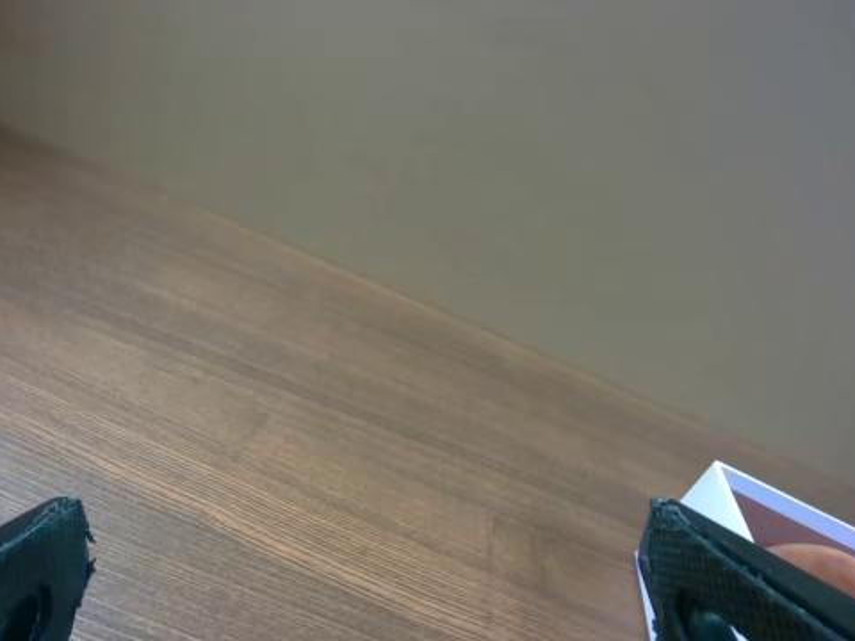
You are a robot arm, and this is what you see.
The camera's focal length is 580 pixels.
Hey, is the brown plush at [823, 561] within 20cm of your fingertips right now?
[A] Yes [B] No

B

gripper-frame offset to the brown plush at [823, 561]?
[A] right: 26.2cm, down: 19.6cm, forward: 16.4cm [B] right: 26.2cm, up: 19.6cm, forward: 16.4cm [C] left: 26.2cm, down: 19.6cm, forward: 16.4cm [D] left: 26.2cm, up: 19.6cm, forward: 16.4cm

A

